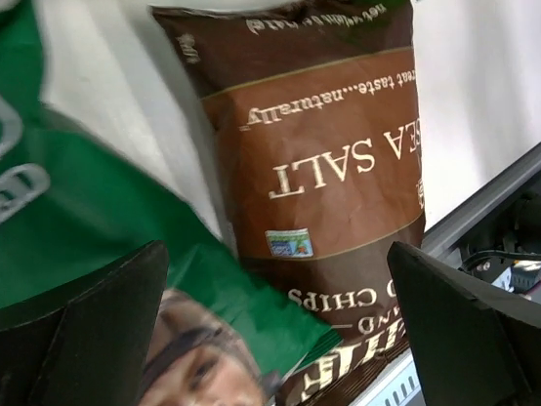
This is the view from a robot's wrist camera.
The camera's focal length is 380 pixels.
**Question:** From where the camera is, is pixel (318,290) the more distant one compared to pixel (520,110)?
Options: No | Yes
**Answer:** No

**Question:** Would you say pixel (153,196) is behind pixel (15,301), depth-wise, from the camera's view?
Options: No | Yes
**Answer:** Yes

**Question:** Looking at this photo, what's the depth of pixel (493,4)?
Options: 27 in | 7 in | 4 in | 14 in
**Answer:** 14 in

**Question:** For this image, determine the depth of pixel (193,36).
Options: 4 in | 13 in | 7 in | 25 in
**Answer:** 7 in

